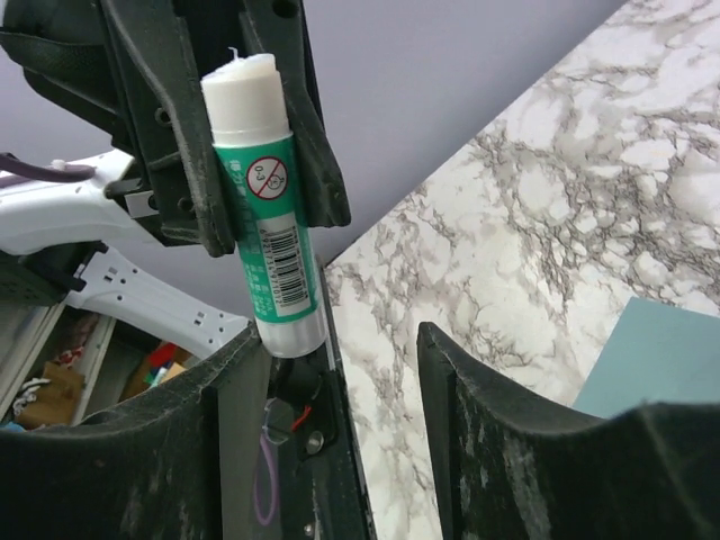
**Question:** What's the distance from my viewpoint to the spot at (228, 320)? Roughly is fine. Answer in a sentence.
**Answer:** The spot at (228, 320) appears at a camera distance of 21 inches.

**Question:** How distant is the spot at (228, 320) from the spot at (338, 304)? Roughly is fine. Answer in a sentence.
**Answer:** distance from the spot at (338, 304) to the spot at (228, 320) is roughly 9 inches

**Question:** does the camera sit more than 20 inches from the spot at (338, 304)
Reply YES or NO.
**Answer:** YES

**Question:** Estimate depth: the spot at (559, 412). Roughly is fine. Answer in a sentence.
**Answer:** Seen from the camera, the spot at (559, 412) lies at a depth of 3 inches.

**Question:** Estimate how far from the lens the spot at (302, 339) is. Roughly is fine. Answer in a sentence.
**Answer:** The camera depth at the spot at (302, 339) is 5 inches.

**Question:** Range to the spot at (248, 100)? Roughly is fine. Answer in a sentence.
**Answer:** The depth of the spot at (248, 100) is 4 inches.

